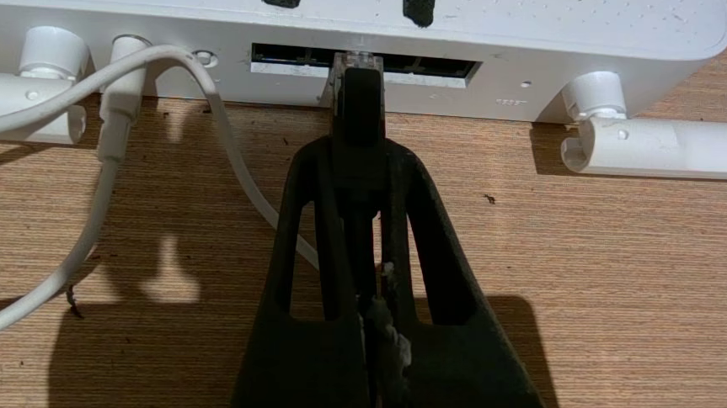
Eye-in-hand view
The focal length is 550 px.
How far back from the lens is the surface at (556,97)?
1: 8.1 centimetres 2: 27.3 centimetres 3: 14.9 centimetres
3
How far back from the lens is the surface at (320,344)?
1: 17.0 centimetres 2: 7.9 centimetres
2
How far back from the lens is the surface at (457,262)?
1: 9.3 centimetres 2: 19.4 centimetres 3: 4.4 centimetres 4: 2.1 centimetres
1
